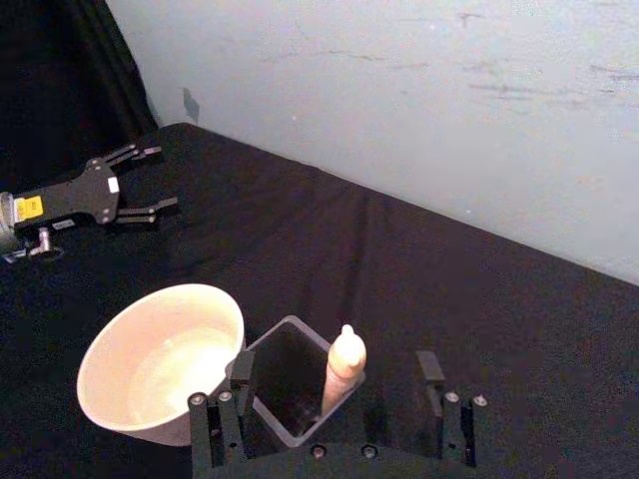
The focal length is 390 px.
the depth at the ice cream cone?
roughly 0.173 m
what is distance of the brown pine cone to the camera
I don't see the brown pine cone anywhere in the frame.
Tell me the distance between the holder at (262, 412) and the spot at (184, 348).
roughly 0.197 m
